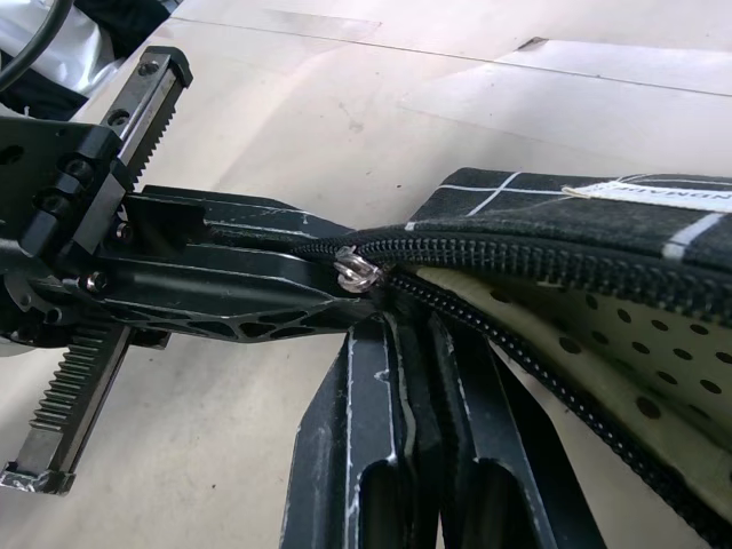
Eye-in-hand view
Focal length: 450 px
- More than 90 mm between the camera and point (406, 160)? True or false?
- true
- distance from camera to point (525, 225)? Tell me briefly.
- Looks like 61 mm.
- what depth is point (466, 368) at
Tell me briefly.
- Looks like 68 mm.
